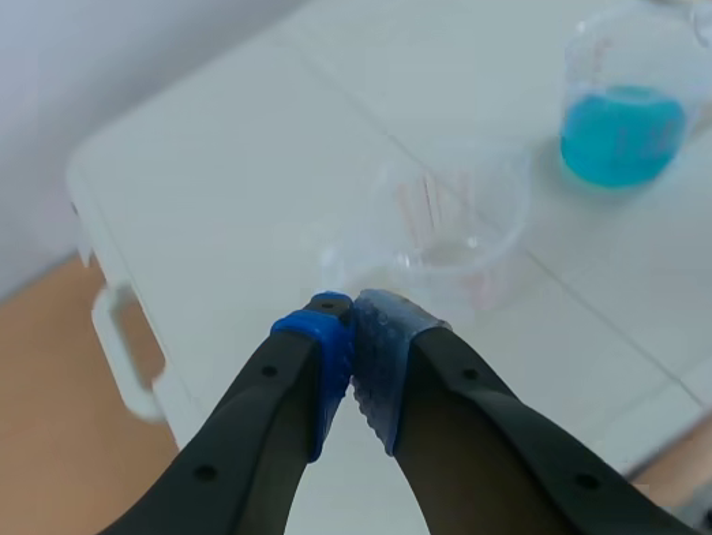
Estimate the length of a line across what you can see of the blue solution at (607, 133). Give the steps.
True size ~ 7.4 cm
Opposite edges: (564, 125), (679, 148)
Size in pixels = sqrt((679 - 564)**2 + (148 - 125)**2) = 117 px
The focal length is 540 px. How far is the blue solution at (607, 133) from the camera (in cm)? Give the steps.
Depth = focal length * true size / size in pixels = 540 * 7.4 / 117 = 34.2 cm
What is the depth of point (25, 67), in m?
0.624
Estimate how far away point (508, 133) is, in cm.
43.2
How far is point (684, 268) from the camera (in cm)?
33.6
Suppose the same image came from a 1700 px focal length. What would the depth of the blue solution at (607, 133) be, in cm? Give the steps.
Depth = focal length * true size / size in pixels = 1700 * 7.4 / 117 = 107.5 cm
